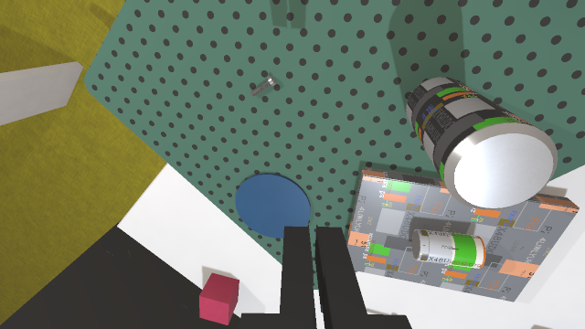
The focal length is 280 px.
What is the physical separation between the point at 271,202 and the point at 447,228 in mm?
201

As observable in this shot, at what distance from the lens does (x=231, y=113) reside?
30.6 cm

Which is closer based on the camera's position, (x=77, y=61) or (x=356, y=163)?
(x=356, y=163)

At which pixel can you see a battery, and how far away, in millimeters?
[448, 249], 277 millimeters

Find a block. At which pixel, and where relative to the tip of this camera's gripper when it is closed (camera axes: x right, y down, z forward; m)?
(218, 299), offset (-0.117, 0.161, 0.275)

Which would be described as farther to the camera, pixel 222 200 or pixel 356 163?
pixel 222 200

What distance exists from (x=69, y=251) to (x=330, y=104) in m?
2.283

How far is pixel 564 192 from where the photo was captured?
28.1 cm

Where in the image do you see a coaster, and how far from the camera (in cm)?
(271, 204), 34.8 cm

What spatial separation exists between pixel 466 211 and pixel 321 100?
190mm

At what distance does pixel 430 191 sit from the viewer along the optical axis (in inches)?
11.19

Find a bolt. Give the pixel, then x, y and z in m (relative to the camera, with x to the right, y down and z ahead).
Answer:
(264, 86), at (-0.028, -0.078, 0.278)

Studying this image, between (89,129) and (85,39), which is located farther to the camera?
(89,129)

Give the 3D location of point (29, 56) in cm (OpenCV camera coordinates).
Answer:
(-115.7, -47.7, 121.9)

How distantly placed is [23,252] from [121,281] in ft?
7.400

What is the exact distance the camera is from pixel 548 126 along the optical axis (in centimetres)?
25.3

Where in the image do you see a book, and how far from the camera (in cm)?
(437, 210), 29.3 cm

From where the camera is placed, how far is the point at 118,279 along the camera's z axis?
1.481ft

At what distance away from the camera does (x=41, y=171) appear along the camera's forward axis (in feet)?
5.057

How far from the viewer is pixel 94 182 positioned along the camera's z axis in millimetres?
1504

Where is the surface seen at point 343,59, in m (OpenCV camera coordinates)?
(0.048, -0.098, 0.260)

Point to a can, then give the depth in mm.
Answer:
(480,145), 142 mm

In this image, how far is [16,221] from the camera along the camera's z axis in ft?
5.909
